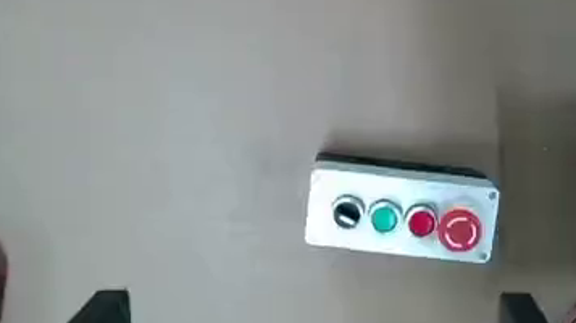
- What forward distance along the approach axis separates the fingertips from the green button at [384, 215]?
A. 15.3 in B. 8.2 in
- A. 15.3 in
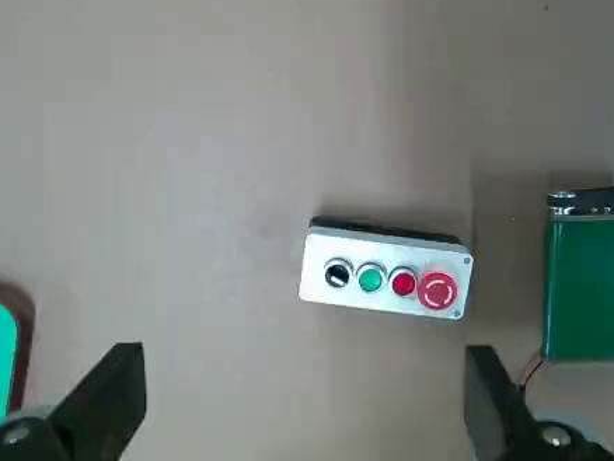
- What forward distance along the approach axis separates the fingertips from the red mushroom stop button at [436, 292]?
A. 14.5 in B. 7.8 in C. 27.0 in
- A. 14.5 in
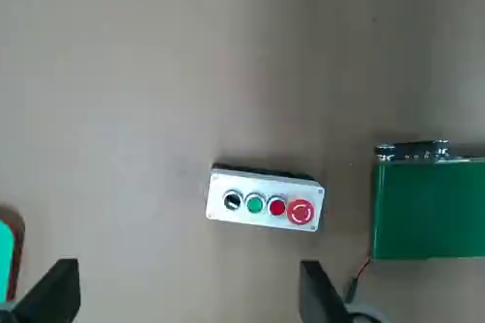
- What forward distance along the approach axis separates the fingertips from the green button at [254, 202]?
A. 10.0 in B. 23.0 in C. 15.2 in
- C. 15.2 in
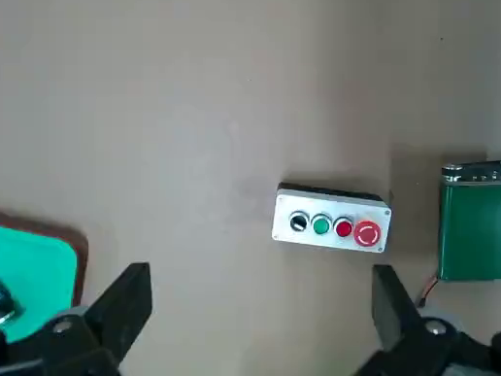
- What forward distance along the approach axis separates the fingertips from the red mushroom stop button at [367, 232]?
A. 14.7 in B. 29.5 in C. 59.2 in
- A. 14.7 in
